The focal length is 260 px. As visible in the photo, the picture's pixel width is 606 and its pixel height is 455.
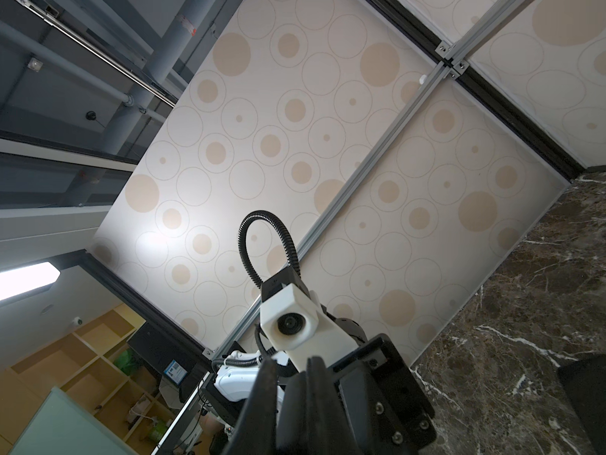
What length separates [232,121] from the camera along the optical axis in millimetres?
710

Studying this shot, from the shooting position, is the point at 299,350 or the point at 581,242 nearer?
the point at 299,350

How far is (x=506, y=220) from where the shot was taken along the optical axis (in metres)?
0.72

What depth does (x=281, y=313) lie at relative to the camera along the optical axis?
170 mm

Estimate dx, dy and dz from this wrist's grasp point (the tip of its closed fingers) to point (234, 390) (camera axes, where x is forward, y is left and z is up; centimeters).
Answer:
(31.7, 10.8, -19.8)

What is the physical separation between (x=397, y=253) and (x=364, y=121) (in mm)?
357

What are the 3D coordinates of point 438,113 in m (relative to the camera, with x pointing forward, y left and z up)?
(0.698, -0.363, 0.288)

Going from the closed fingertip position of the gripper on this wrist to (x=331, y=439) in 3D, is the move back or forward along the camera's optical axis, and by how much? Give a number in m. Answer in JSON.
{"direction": "back", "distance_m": 0.034}

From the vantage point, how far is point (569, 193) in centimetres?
63.3

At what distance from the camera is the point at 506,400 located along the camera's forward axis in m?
0.47

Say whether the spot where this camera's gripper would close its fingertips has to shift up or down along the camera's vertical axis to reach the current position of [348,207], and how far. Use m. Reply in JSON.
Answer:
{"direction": "up", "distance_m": 0.101}

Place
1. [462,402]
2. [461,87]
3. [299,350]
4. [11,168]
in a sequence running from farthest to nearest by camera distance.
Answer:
1. [11,168]
2. [461,87]
3. [462,402]
4. [299,350]

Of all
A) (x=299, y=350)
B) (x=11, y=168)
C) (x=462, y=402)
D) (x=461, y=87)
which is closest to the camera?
(x=299, y=350)

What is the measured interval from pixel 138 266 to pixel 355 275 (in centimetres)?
65.0

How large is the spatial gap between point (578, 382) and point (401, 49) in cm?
73.8

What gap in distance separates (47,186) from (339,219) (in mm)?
2823

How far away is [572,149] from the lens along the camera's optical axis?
654 mm

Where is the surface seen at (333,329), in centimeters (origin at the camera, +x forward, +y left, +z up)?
(20.0, -2.3, -7.4)

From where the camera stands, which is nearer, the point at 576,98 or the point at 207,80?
the point at 576,98

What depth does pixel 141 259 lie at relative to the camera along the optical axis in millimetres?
752

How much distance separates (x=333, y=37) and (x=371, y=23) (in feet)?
0.34

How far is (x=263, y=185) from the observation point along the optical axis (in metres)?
0.73

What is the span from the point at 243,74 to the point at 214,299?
61.2cm

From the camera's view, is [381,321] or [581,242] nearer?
[581,242]

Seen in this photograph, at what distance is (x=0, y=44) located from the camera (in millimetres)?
1771

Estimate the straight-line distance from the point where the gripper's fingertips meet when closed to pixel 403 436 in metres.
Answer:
0.13

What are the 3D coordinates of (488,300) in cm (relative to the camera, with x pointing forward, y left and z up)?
(63.1, -44.6, -16.5)
